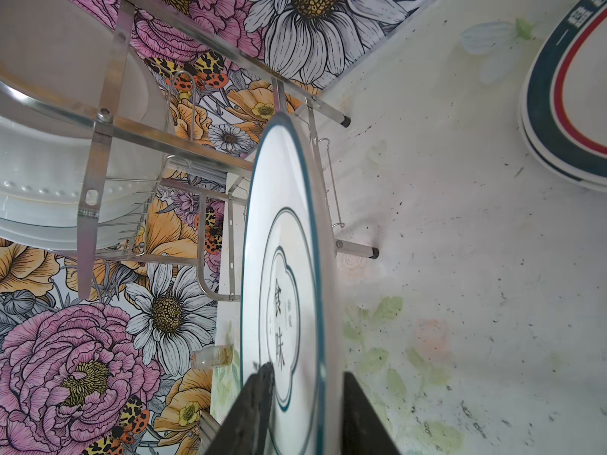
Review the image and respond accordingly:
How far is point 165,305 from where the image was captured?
2.462 ft

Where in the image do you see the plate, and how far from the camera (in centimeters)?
(281, 221), 12.9 centimeters

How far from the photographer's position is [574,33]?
23.6 centimetres

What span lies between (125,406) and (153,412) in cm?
7.6

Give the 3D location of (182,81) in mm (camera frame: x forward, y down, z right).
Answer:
(558, -291, -261)

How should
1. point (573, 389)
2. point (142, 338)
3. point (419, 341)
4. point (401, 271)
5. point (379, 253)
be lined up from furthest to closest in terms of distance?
point (142, 338)
point (379, 253)
point (401, 271)
point (419, 341)
point (573, 389)

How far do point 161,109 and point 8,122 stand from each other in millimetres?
118

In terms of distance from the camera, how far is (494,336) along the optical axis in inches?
9.98

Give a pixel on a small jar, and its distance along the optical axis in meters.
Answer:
(214,355), 0.632 meters

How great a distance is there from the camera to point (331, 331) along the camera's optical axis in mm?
65

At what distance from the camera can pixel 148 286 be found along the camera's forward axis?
731 millimetres

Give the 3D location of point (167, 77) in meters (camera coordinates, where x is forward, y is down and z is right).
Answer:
(0.547, -0.293, -0.287)

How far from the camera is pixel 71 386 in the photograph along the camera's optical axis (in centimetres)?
58.9

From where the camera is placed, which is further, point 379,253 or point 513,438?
point 379,253

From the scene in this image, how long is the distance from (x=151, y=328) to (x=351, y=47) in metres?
0.815

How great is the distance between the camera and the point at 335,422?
6.1 cm

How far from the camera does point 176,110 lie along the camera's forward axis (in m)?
0.640

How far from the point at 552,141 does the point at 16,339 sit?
3.186 feet

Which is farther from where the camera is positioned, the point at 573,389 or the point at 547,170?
the point at 547,170
